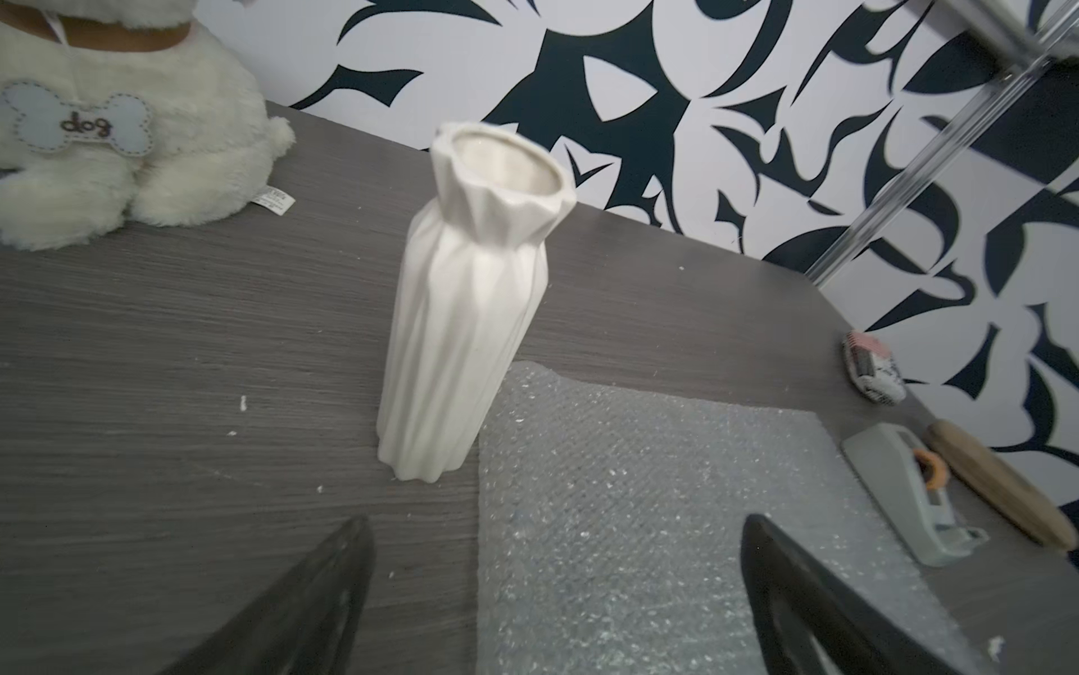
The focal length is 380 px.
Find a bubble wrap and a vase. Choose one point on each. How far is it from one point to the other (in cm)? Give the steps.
Bubble wrap: at (624, 481), depth ≈ 27.9 cm
Vase: at (474, 265), depth ≈ 13.8 cm
Difference in the image plane ≈ 15.3 cm
Depth difference = 27.9 − 13.8 = 14.1 cm
Total distance = √(difference in the image plane² + depth difference²) = √(15.3² + 14.1²) = 20.8 cm
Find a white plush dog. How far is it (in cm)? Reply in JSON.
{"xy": [193, 188], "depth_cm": 26.6}
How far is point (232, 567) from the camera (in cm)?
16.9
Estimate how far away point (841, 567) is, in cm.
30.8
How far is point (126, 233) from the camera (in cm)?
25.5
